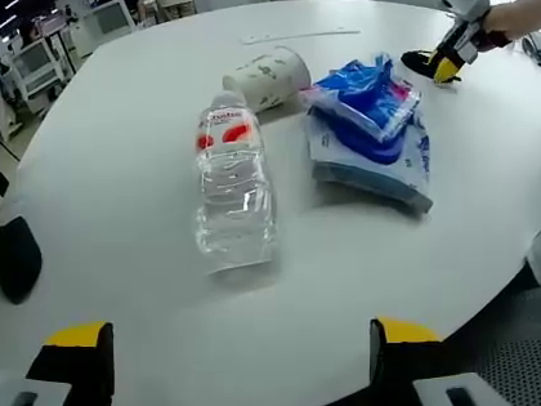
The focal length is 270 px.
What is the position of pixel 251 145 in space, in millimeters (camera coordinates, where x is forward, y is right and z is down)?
(187, -13, -40)

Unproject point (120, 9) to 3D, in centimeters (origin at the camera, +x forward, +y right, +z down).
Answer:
(163.4, -123.6, -168.5)

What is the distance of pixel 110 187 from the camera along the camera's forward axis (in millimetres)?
244

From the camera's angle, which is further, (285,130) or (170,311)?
(285,130)

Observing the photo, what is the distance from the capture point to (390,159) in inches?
9.13

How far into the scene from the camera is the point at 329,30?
0.549 meters

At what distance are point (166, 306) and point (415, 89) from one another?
353mm

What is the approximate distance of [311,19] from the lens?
63.2cm

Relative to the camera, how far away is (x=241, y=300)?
0.167 meters

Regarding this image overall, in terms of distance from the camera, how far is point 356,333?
148 mm

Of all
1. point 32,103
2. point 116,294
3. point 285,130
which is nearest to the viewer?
point 116,294

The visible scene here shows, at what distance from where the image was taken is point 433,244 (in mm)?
183

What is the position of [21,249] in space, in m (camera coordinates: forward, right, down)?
(0.181, -0.244, 0.046)

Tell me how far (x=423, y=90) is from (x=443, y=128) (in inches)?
3.90

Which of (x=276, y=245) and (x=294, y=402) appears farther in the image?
(x=276, y=245)

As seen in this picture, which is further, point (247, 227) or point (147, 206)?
point (147, 206)

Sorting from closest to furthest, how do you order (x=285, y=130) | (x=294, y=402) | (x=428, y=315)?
(x=294, y=402)
(x=428, y=315)
(x=285, y=130)

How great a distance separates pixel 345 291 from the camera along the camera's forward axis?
0.167 meters

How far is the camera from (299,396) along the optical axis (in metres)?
0.126

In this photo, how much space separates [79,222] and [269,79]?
0.244 metres

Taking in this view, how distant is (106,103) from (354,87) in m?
0.392

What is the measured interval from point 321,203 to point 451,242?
0.115m
